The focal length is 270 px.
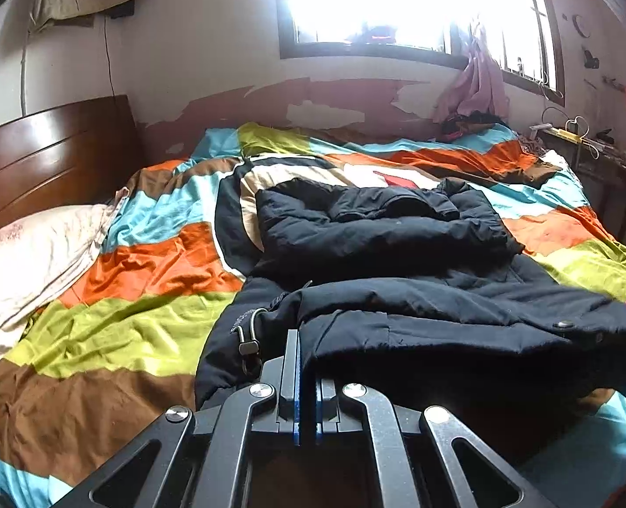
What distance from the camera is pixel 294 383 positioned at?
0.252ft

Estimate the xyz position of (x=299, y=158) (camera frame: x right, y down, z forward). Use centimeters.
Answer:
(-3.7, -27.2, 73.2)

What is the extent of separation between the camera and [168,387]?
23.2cm

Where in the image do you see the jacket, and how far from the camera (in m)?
(389, 253), 0.382 m

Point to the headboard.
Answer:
(38, 165)

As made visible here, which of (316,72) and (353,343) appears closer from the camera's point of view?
(353,343)

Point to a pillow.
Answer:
(16, 270)

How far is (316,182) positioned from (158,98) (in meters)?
1.245

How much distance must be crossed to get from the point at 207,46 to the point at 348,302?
4.889 feet

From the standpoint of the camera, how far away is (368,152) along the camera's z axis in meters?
0.982

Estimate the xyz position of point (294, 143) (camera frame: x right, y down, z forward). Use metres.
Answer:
(-0.071, -0.446, 1.021)

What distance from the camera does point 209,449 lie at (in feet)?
0.154

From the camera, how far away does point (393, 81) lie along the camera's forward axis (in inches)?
42.98

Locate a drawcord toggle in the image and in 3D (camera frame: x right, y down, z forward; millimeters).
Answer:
(249, 347), at (-32, 48, 129)

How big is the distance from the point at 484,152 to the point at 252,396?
1.265 metres

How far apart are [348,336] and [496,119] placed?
1.508m

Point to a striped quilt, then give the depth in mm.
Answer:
(126,323), 351 mm

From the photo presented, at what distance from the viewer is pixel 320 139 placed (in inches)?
42.02

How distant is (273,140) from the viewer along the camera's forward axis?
1.033 metres

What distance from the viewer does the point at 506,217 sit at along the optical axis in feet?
1.945

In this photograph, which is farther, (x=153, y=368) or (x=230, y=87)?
(x=230, y=87)

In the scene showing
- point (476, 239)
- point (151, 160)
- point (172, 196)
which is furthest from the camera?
point (151, 160)
